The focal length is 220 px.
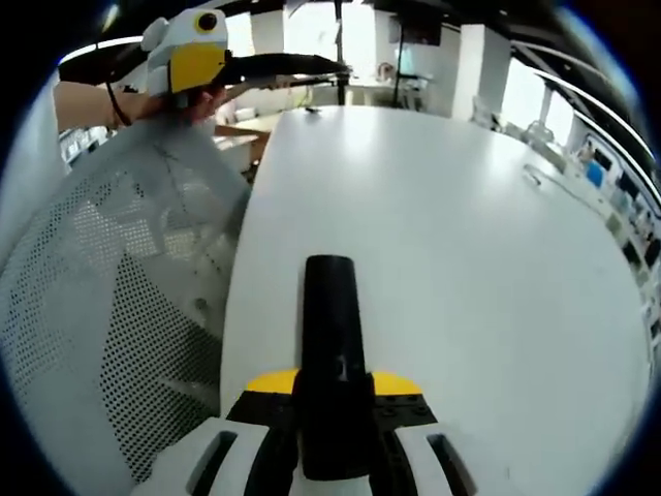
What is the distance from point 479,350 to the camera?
125 mm

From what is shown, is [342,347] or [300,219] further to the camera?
[300,219]

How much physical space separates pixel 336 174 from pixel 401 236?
0.426 feet

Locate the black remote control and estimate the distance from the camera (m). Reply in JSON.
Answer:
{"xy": [332, 352], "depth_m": 0.106}

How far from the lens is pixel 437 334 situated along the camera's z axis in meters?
0.136

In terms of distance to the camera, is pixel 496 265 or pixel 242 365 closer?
pixel 242 365

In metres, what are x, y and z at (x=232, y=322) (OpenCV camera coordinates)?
(-0.071, 0.042, 0.142)

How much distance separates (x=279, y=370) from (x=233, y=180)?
8.13 inches

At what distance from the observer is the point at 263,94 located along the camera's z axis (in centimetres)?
259.1

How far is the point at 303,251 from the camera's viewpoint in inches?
7.19

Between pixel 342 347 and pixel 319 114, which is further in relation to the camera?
pixel 319 114

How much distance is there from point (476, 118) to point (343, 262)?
322.0cm

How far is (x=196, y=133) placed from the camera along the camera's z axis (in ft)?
0.555

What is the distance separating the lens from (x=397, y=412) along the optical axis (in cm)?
6.8

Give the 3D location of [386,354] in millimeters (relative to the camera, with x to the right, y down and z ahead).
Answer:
(35, 58, 129)

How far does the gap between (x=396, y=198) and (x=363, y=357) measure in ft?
0.600

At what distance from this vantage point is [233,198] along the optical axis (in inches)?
8.66

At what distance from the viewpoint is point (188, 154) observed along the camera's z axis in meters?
0.167

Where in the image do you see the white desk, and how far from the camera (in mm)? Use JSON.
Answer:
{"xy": [465, 258], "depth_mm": 177}

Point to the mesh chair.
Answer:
[114,310]
